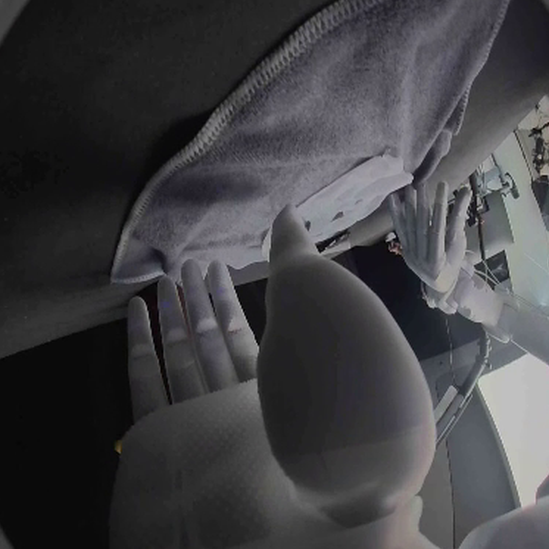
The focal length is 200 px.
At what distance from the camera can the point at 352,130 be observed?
11.1cm

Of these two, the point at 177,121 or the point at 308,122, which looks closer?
the point at 177,121

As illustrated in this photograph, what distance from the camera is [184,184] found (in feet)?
0.332

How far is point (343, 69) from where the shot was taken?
0.069 m

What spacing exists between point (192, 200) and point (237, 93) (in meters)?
0.064

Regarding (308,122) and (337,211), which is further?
(337,211)

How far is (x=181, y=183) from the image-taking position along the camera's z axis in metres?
0.099

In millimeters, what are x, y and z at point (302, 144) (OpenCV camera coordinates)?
(16, -63, 109)

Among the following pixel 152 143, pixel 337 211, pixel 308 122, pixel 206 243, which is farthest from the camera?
pixel 337 211

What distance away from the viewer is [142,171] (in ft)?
0.263

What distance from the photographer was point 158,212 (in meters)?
0.109

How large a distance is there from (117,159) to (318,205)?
184 millimetres

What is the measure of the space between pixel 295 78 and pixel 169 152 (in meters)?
0.062

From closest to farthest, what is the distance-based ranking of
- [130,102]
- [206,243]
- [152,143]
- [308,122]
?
1. [130,102]
2. [152,143]
3. [308,122]
4. [206,243]

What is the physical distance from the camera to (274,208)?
171 mm

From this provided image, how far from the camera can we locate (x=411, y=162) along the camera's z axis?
0.174 metres

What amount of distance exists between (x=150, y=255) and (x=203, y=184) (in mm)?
76

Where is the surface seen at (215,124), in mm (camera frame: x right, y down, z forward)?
(-26, -53, 77)

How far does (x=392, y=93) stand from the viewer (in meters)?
0.086

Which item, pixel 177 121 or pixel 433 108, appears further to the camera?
pixel 433 108

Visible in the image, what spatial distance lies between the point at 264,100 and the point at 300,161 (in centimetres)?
5.3

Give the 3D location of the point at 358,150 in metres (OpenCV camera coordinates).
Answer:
(0.064, -0.078, 0.135)

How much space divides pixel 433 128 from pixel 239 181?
0.167 m
